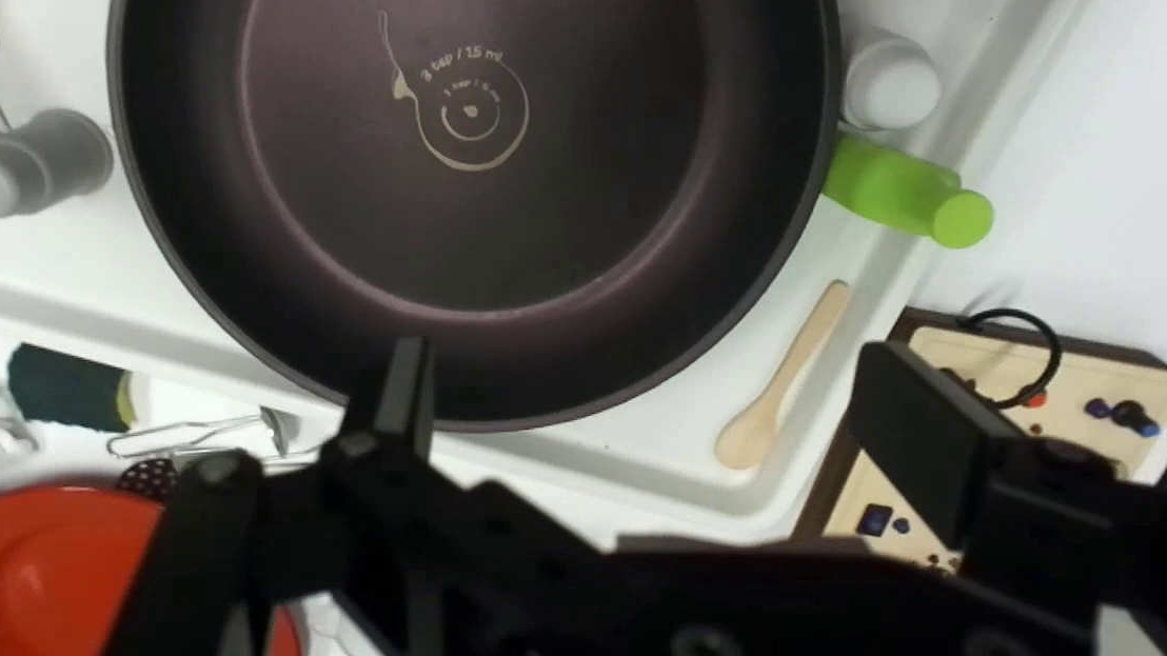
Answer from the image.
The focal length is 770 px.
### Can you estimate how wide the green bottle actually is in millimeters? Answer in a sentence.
A gripper closing on the green bottle needs an opening of about 28 millimetres.

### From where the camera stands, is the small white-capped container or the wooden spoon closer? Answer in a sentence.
Of the small white-capped container and the wooden spoon, the camera is closer to the small white-capped container.

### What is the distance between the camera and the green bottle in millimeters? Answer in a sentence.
The camera sees the green bottle at a depth of 299 millimetres.

